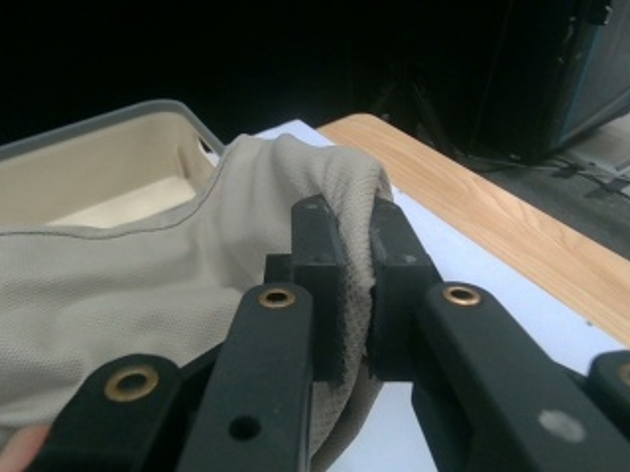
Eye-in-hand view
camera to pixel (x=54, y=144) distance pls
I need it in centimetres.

39.8

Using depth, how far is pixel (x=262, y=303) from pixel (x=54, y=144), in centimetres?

41.5

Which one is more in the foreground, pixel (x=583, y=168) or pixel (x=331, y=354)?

pixel (x=331, y=354)

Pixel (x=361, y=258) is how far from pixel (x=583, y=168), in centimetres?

184.2

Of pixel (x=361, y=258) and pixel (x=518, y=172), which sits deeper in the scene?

pixel (x=518, y=172)

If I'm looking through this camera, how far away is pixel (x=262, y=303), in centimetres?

7.2

